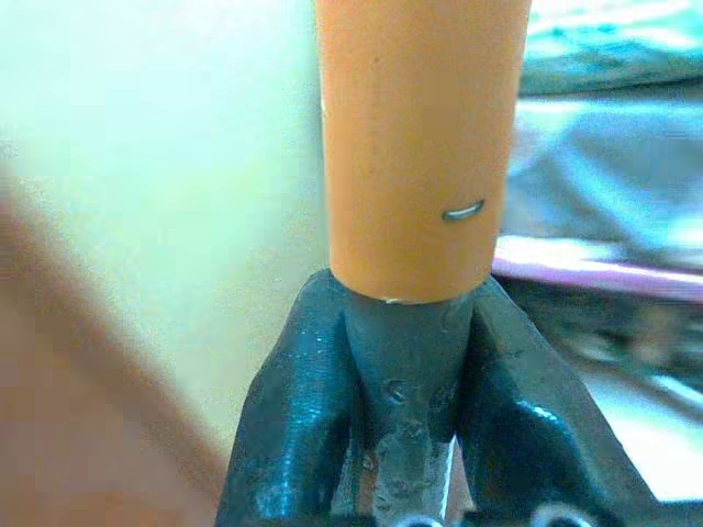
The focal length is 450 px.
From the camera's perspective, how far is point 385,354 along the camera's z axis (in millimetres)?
63

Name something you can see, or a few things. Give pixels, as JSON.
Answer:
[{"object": "broom handle", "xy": [419, 143]}]

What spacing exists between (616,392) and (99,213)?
36.28 inches

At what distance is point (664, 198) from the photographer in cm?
56.0

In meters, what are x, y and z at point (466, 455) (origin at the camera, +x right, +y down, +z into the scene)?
(0.018, 0.032, 0.073)

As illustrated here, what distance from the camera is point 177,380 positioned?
573 millimetres

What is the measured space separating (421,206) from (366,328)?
0.02 metres

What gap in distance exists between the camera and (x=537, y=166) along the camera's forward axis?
0.63 m

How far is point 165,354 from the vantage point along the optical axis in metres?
0.55

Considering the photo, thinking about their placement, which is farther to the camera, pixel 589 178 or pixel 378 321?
pixel 589 178

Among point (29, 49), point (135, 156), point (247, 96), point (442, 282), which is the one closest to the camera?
point (442, 282)

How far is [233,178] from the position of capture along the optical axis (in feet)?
1.86

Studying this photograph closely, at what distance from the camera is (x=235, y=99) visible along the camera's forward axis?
0.55 m

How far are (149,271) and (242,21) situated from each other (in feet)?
1.03

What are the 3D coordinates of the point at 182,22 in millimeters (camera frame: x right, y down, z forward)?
(-187, -256, 476)

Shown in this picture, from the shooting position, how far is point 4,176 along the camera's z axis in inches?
15.11

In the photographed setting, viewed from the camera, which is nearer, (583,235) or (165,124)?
(165,124)

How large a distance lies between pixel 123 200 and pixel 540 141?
52.6 centimetres
